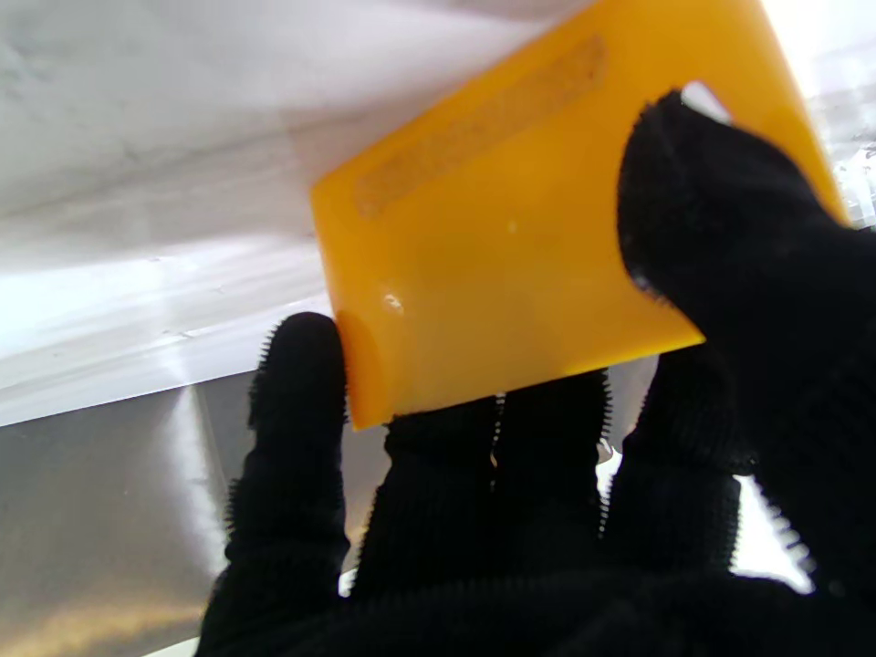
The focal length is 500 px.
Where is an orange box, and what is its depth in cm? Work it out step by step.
Position in the image: (486, 299)
Opposite edges: (529, 45), (610, 364)
Span in pixels = sqrt((610 - 529)^2 + (364 - 45)^2) = 329 px
True span: about 5.7 cm
Depth = focal length * true span / span in pixels = 500 * 5.7 / 329 = 8.7 cm
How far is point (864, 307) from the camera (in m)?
0.050
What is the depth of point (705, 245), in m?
0.064
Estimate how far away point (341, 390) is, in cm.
10.4
